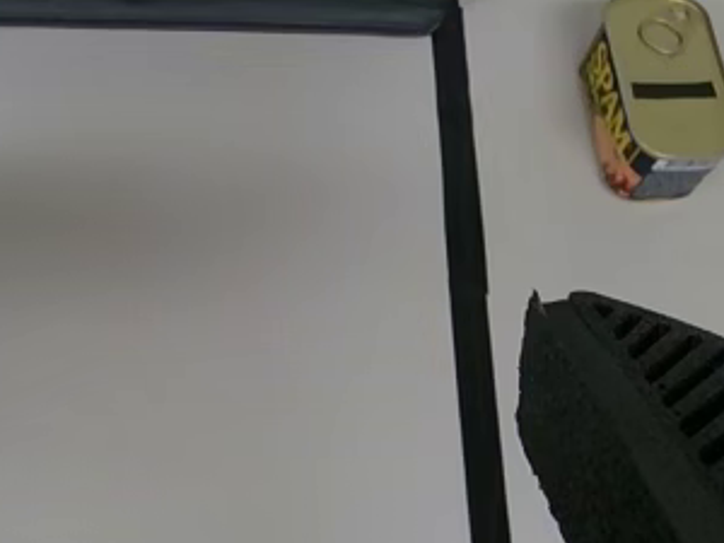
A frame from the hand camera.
| line length the surface at <341, 235> to the surface at <486, 438> (centimeters) | 12.1 |
| Euclidean distance the surface at <382, 90> to the surface at <650, 486> (centimeters) | 45.0 |
| the surface at <266, 438> distance from the surface at <322, 129> (centimeters) | 16.9 |
| farther of the surface at <650, 486> and the surface at <8, 201> | surface at <8, 201> |
| depth to the surface at <341, 235> (centimeters) | 48.0 |
| range to the surface at <266, 438> (centimeters) | 43.4 |
| the surface at <382, 90> camera distance (centimeters) | 51.8 |
| depth reading for the surface at <486, 438> (centimeters) | 44.6 |
